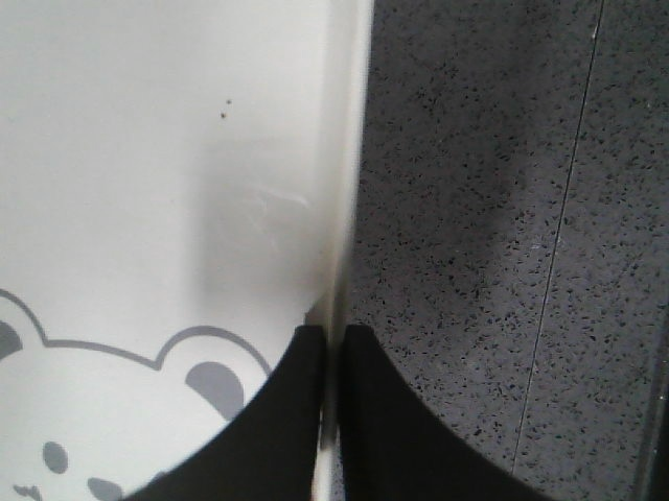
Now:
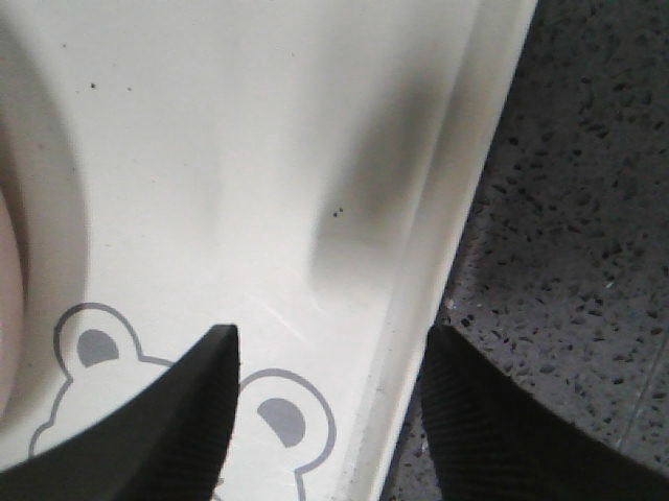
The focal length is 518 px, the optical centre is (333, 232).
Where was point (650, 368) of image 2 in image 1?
[549, 279]
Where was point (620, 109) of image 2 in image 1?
[514, 148]
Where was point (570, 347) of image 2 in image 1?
[506, 271]
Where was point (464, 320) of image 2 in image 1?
[450, 261]
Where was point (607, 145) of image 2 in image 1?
[510, 165]
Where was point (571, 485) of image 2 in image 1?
on the gripper
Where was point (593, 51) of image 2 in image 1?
[497, 123]
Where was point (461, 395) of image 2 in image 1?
on the gripper
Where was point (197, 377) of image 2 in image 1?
on the gripper
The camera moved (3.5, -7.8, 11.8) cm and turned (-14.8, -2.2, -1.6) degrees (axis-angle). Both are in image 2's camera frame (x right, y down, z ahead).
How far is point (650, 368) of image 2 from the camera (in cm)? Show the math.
In image 1: (549, 279)
Lens distortion: small
Without the rotation = (549, 279) rotated by (14.8, 2.2, 1.6) degrees = (575, 150)
Shift in y = 150 − 368 = -218 px
Pixels from centre = 150 − 232 = -82 px
Depth = (focal length × move down − pixels from centre × move ahead) ÷ shift = (518 × (-7.8) − (-82) × 11.8) ÷ (-218) = (-4040.4 − (-967.6)) ÷ (-218) = -3072.8 ÷ (-218) = 14.1 cm
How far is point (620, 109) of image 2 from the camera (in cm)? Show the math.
In image 1: (514, 148)
Lens distortion: small
Without the rotation = (514, 148) rotated by (14.8, 2.2, 1.6) degrees = (557, 5)
Shift in y = 5 − 109 = -104 px
Pixels from centre = 5 − 232 = -227 px
Depth = (focal length × move down − pixels from centre × move ahead) ÷ shift = (518 × (-7.8) − (-227) × 11.8) ÷ (-104) = (-4040.4 − (-2678.6)) ÷ (-104) = -1361.8 ÷ (-104) = 13.1 cm
